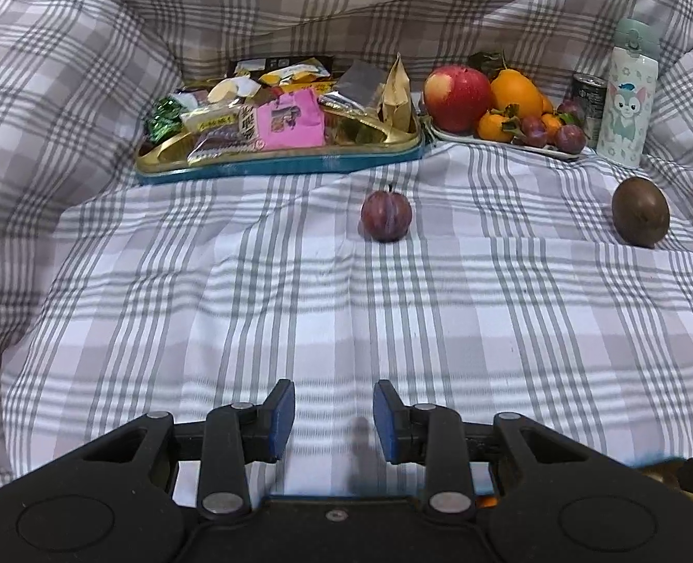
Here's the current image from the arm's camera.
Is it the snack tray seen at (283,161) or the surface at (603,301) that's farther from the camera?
the snack tray seen at (283,161)
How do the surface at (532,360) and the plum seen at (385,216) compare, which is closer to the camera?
the surface at (532,360)
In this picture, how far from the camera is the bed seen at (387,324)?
0.252 metres
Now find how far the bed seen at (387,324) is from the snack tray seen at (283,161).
0.190 metres
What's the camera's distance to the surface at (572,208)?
0.327 metres
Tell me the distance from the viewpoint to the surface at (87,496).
0.050 metres
